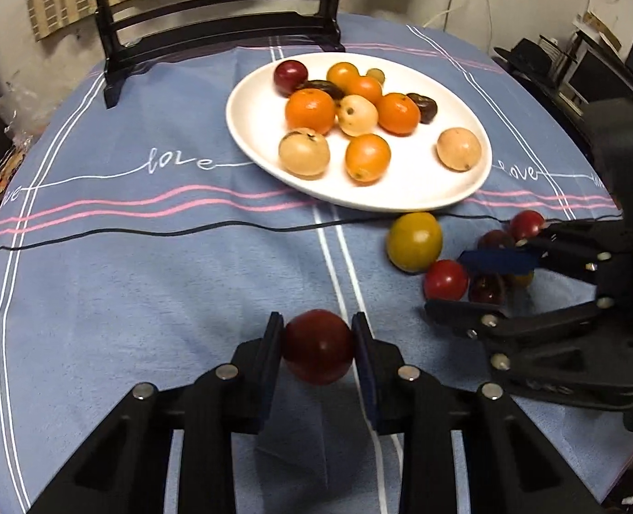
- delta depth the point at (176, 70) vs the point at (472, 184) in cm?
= 10.0
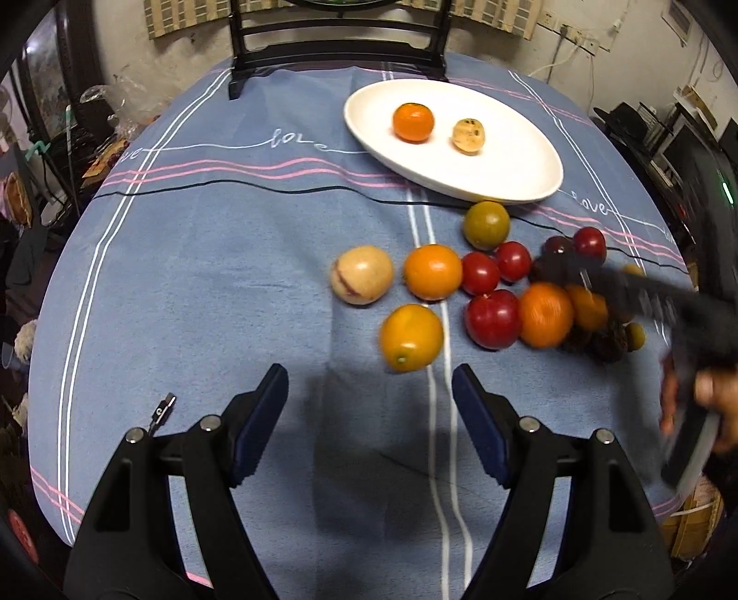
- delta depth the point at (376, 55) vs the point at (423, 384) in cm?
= 19.1
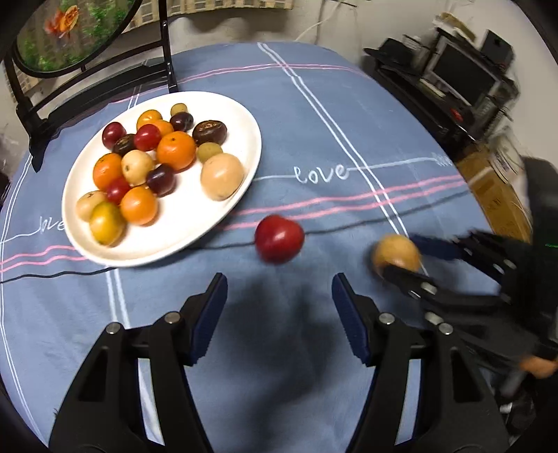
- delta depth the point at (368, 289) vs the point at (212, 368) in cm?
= 4.3
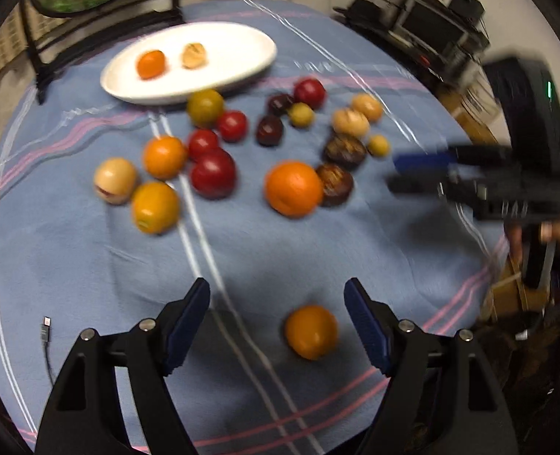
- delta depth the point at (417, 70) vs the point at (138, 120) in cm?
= 50.7
